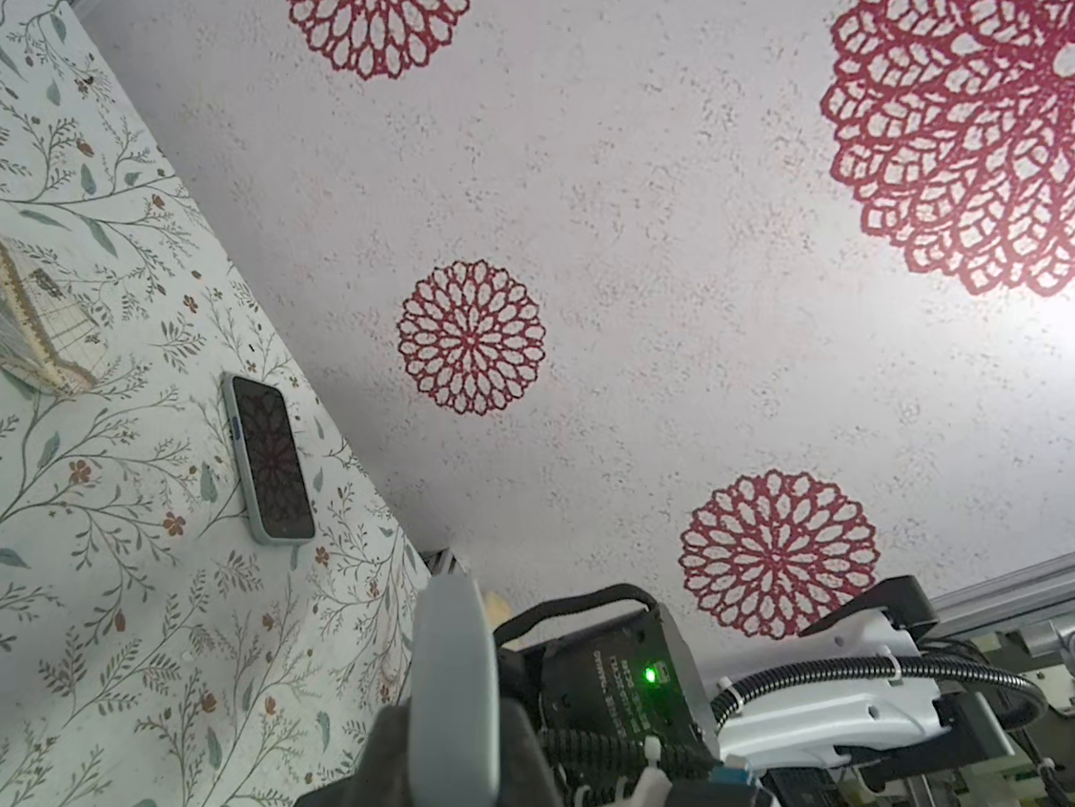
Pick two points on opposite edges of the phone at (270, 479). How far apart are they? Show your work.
Actual size ≈ 14.3 cm
Edges: (247, 378), (286, 544)
Size in pixels = √((286 − 247)² + (544 − 378)²) = 171 px
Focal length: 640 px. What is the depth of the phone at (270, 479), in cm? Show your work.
Distance = focal length × actual size ÷ size in pixels = 640 × 14.3 ÷ 171 = 53.5 cm
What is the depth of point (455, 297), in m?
0.713
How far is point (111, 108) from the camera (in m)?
0.602
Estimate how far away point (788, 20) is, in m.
0.573
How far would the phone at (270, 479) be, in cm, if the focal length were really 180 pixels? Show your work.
Distance = focal length × actual size ÷ size in pixels = 180 × 14.3 ÷ 171 = 15.1 cm
